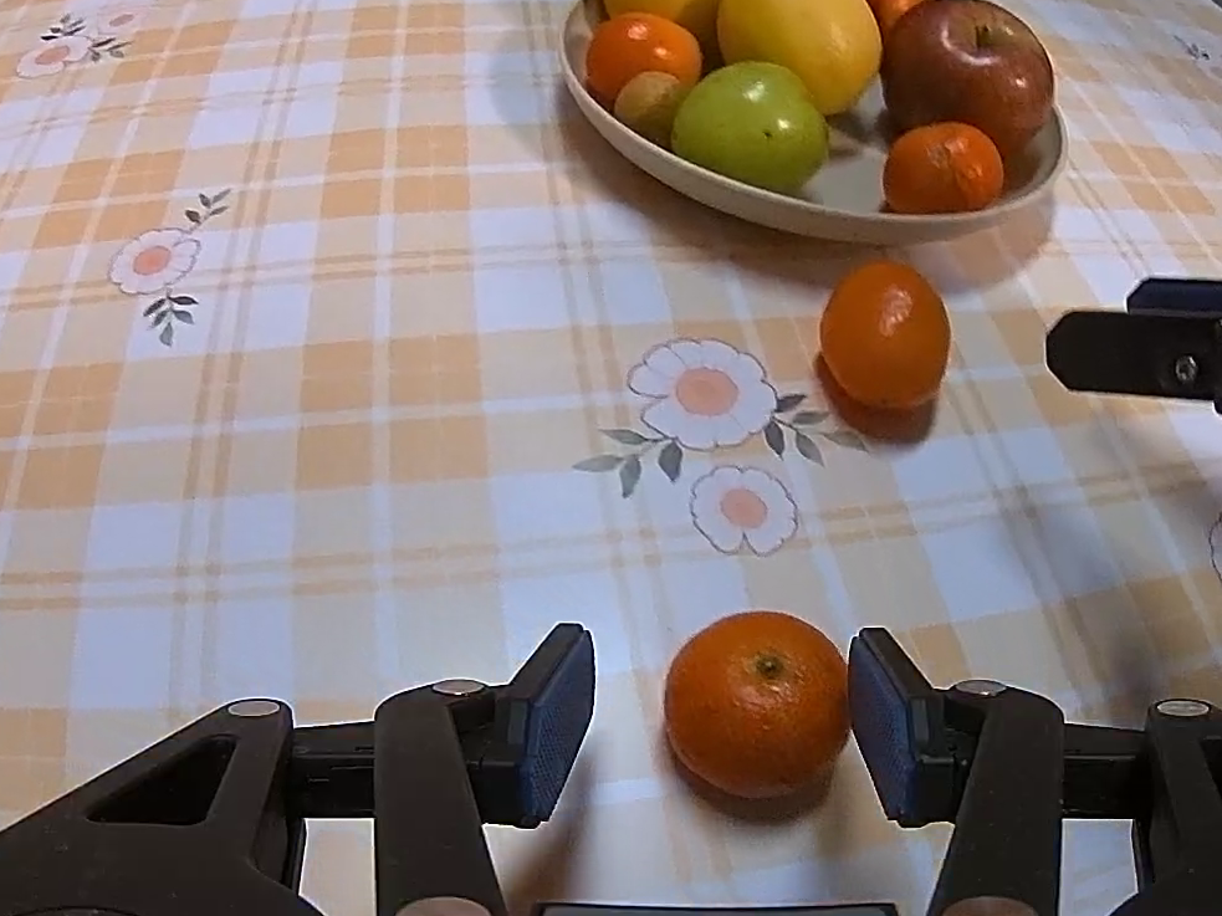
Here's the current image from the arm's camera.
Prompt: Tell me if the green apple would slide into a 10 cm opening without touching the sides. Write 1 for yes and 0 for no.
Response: 1

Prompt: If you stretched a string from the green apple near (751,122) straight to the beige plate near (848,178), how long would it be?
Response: 6.3 cm

